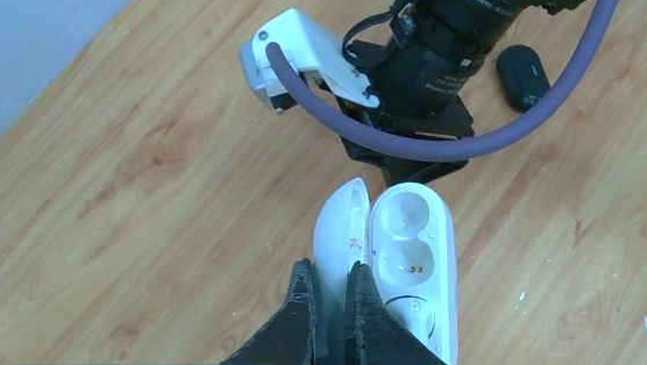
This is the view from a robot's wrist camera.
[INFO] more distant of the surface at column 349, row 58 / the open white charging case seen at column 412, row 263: the surface at column 349, row 58
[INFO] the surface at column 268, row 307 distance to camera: 0.429 meters
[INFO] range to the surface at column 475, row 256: 0.422 meters
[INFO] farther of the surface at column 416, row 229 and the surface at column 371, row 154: the surface at column 371, row 154
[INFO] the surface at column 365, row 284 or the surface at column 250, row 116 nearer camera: the surface at column 365, row 284
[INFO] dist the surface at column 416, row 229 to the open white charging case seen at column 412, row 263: 0.010 meters
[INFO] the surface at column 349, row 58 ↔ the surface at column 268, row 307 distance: 0.224 meters
